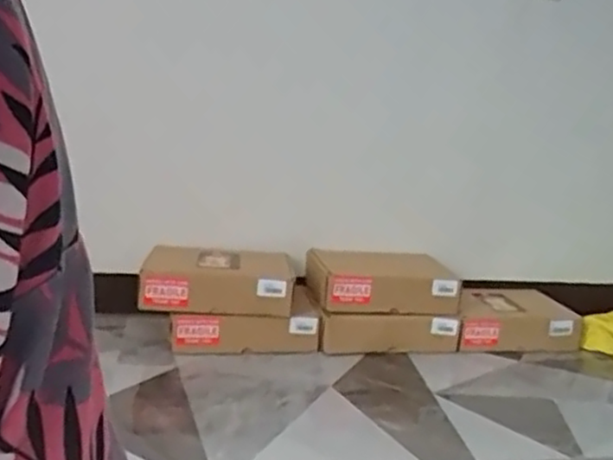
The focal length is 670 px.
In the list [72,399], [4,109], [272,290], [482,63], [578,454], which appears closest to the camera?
[4,109]

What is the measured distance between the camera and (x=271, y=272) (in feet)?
4.040

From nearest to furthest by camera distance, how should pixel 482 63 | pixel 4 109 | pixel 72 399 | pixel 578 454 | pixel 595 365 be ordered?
pixel 4 109, pixel 72 399, pixel 482 63, pixel 578 454, pixel 595 365

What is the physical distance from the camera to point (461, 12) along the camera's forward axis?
1.747ft

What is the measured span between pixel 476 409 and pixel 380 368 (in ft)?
0.621

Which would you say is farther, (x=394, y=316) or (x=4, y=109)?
(x=394, y=316)

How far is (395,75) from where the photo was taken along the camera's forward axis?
696 millimetres

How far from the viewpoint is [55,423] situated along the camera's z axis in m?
0.211

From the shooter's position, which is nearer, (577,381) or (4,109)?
(4,109)

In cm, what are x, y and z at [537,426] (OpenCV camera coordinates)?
(37.5, 31.9, 107.3)

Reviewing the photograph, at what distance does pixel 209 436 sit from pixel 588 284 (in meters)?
1.187

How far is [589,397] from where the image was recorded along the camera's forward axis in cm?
117.7

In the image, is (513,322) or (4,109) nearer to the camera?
(4,109)

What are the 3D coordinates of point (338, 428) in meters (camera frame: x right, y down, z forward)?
(0.048, 0.288, 0.979)

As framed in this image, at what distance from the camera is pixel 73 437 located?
0.214m

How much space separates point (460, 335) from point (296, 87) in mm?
706

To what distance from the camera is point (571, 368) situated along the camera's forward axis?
1.362 metres

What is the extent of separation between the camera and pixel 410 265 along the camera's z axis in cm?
136.2

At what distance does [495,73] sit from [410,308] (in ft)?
2.531

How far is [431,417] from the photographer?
1060mm

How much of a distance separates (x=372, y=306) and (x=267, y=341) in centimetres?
21.2

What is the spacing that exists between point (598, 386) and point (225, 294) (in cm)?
73.0

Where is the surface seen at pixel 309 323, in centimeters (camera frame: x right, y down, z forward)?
(0.8, 17.5, 126.2)
